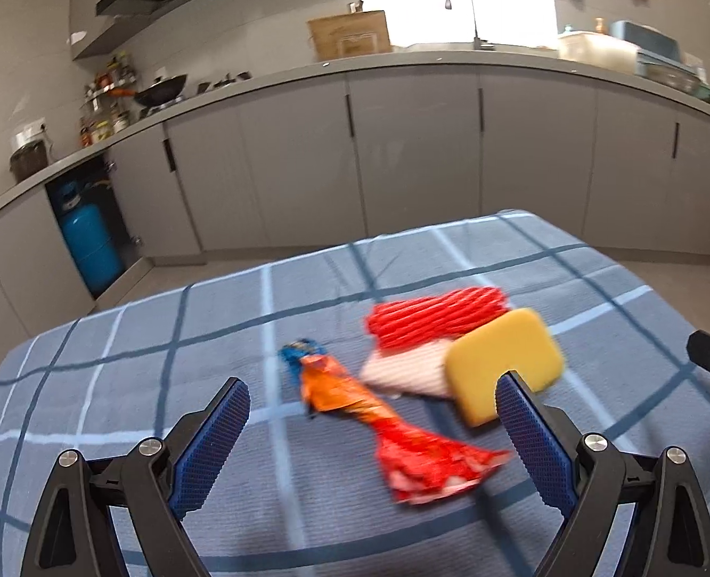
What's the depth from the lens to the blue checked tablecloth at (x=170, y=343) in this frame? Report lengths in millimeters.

Depth: 293 mm.

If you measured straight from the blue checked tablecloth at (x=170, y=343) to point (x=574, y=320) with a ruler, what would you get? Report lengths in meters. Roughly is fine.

I get 0.38 m.

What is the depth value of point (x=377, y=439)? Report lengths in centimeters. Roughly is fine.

19 cm, roughly.

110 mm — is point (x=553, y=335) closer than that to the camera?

No

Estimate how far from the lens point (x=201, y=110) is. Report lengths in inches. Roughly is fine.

Roughly 42 in.

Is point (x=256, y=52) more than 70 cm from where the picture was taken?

Yes

